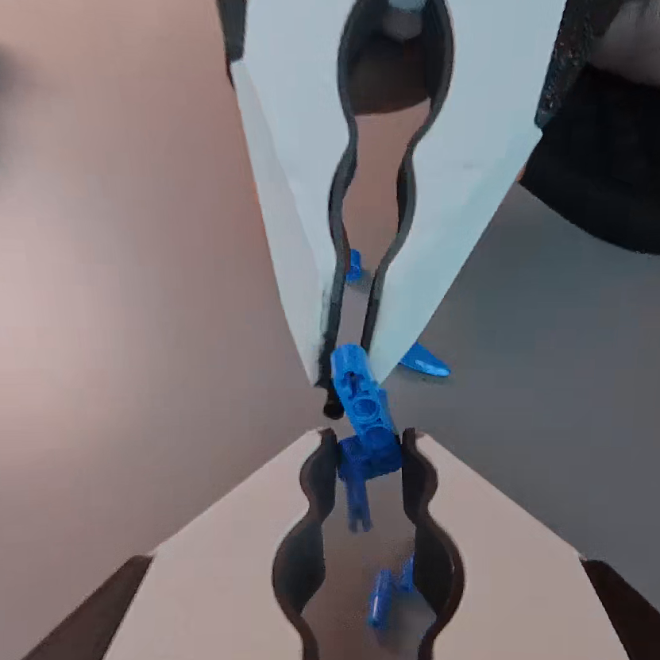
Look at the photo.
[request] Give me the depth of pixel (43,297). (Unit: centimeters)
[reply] approx. 22.5 cm
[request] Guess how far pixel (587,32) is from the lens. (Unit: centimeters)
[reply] approx. 14.3 cm
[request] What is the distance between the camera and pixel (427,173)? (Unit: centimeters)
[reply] approx. 14.1 cm
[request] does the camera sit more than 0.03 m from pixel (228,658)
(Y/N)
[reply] Y
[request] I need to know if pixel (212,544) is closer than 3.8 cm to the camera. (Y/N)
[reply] N
